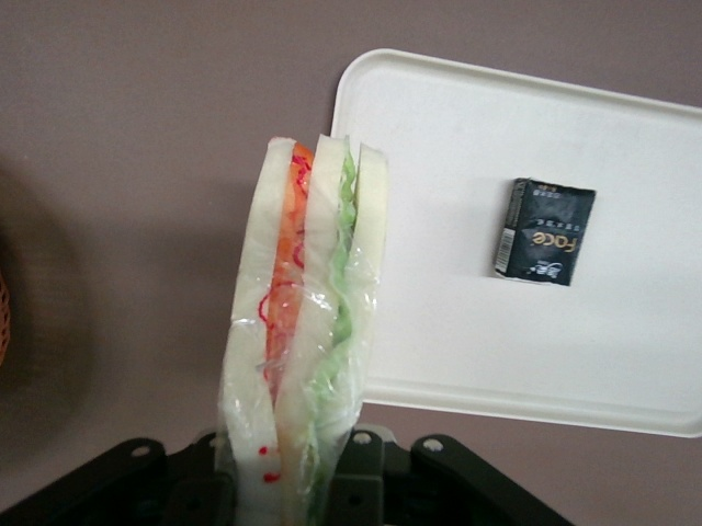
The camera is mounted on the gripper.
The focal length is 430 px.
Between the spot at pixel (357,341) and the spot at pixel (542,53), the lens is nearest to the spot at pixel (357,341).
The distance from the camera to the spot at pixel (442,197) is 32 cm.
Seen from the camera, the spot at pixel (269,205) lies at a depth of 14 cm.
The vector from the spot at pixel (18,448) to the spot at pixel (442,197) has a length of 40 cm.
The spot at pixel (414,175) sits 32 cm from the camera.
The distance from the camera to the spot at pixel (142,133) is 30 cm.
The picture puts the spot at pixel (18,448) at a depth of 35 cm.
